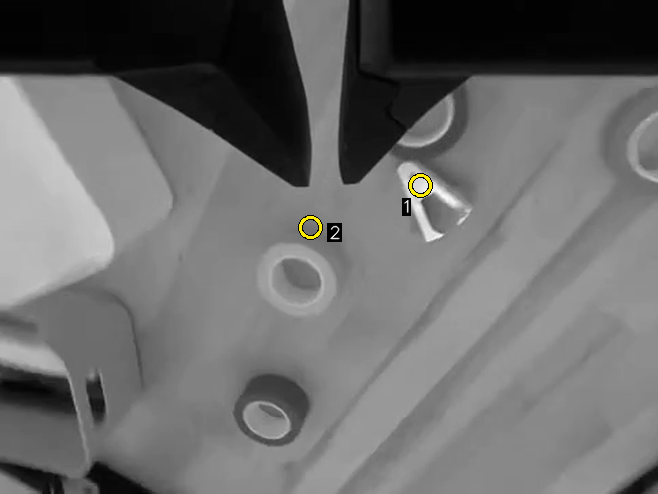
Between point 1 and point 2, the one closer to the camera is point 1.
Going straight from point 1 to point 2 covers 9.2 cm.
